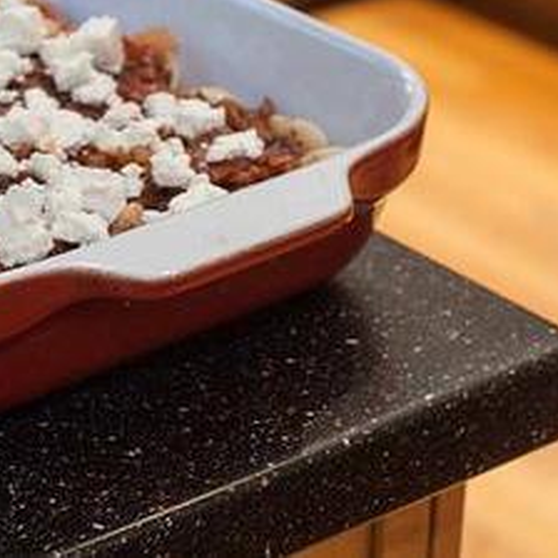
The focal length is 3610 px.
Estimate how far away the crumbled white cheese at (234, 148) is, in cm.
166.7
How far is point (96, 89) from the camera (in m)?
1.733
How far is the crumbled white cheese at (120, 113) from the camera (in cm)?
170.7
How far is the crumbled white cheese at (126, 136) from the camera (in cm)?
168.3
